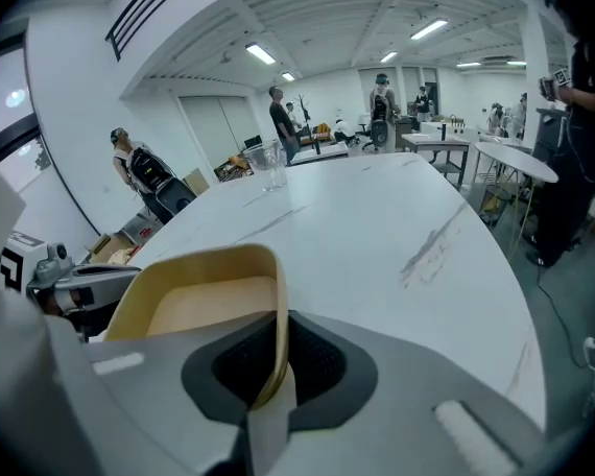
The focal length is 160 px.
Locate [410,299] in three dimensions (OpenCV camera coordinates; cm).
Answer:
(9.2, 4.9, 11.0)

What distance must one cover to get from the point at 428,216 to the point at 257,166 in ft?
1.018

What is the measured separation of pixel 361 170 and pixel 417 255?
23.2cm

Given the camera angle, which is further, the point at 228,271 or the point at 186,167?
the point at 186,167

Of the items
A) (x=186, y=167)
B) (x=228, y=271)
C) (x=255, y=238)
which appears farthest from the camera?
(x=186, y=167)

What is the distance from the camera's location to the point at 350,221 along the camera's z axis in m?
0.198

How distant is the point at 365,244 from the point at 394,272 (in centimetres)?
4.3

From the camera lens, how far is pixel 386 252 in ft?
0.490

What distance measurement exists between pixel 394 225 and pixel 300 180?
0.238m

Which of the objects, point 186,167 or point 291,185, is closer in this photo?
point 291,185

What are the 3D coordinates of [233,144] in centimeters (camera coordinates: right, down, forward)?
(-178.7, -265.9, 387.3)

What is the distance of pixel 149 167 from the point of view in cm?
107.9

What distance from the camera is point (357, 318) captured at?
4.36 inches

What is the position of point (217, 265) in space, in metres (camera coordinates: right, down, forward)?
(-0.074, 0.026, 0.135)

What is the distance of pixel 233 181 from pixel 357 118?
5979 millimetres

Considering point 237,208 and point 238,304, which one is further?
point 237,208

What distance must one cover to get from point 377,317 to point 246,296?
109mm

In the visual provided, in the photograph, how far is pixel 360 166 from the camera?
12.80 inches

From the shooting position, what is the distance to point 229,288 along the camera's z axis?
138 mm

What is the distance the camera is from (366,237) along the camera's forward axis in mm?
171

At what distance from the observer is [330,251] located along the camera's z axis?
170 millimetres

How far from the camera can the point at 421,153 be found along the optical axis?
67.63 inches

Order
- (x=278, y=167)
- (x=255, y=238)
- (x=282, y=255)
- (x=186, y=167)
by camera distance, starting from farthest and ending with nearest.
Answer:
(x=186, y=167), (x=278, y=167), (x=255, y=238), (x=282, y=255)
